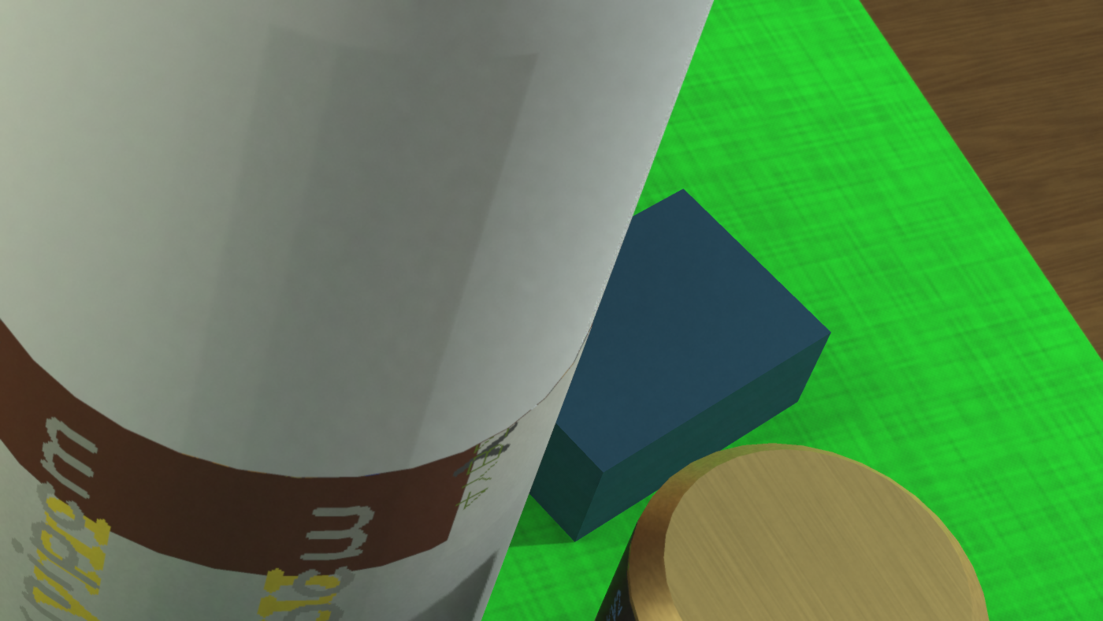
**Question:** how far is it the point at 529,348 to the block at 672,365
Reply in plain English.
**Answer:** The point at 529,348 and the block at 672,365 are 20.4 cm apart.

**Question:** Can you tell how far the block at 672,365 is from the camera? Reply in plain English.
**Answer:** The camera sees the block at 672,365 at a depth of 55.1 cm.

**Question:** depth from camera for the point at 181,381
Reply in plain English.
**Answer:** From the lens, the point at 181,381 is about 33.9 cm away.

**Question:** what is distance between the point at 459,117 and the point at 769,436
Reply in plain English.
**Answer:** The straight-line distance between the point at 459,117 and the point at 769,436 is 28.4 cm.

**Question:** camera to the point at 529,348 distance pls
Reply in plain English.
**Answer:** The distance from the camera to the point at 529,348 is 34.9 cm.

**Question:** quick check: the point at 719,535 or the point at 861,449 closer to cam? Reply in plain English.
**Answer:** Looking at the point at 719,535 and the point at 861,449, the camera sits closer to the point at 719,535.

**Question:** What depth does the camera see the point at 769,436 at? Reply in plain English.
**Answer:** Along the camera's viewing axis, the point at 769,436 is 57.7 cm out.

